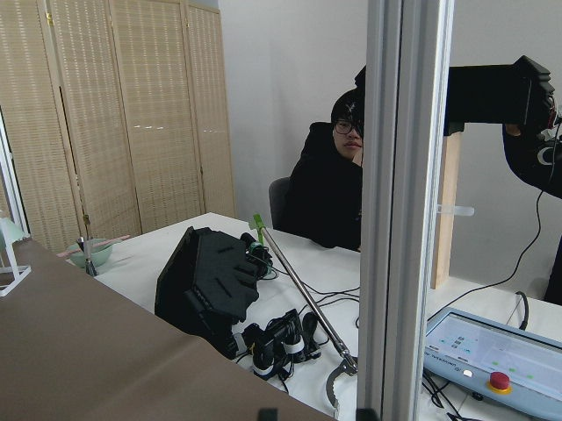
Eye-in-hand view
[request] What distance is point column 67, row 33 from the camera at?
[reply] 1.580m, roughly.
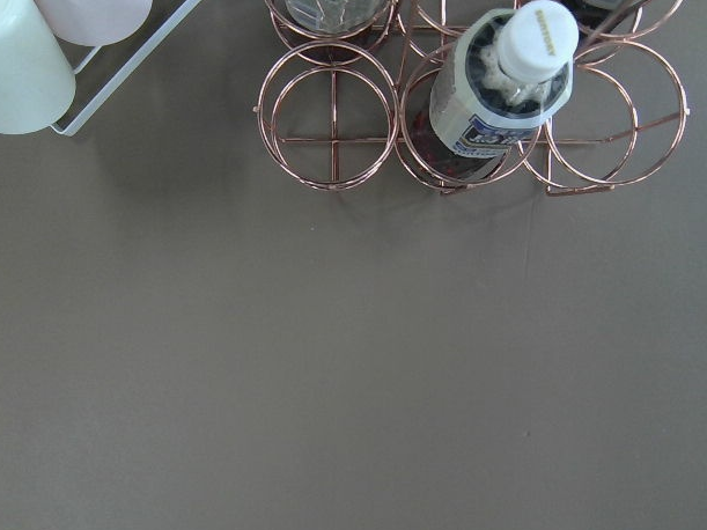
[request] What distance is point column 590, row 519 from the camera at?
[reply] 0.474m, roughly.
